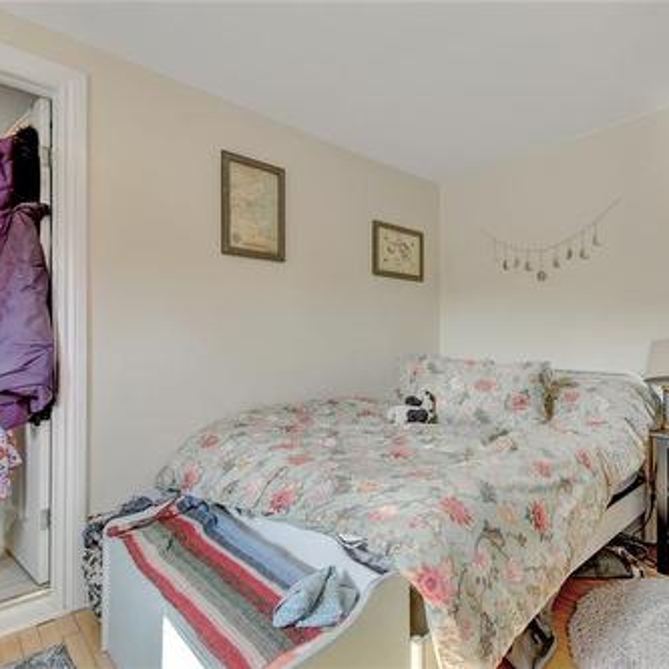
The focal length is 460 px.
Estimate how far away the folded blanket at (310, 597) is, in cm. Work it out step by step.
Edges: (278, 628), (345, 571)
Actual size ~ 21.3 cm
Size in the image = sqrt((345 - 278)**2 + (628 - 571)**2) = 88 px
Distance from the camera = focal length * actual size / size in the image = 460 * 21.3 / 88 = 111.3 cm
